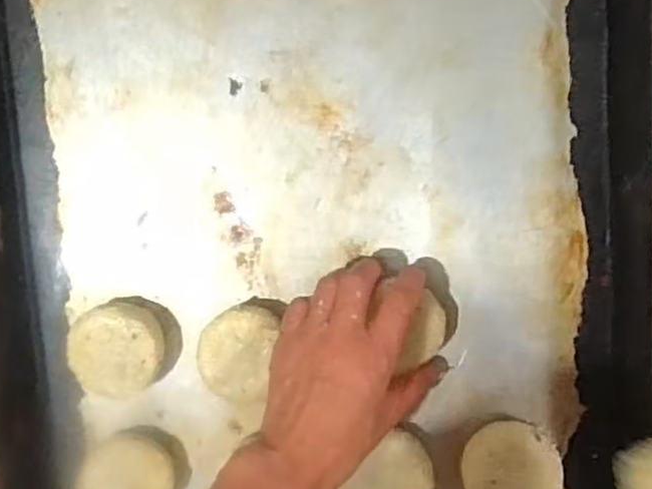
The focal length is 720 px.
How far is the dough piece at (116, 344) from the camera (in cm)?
46.7
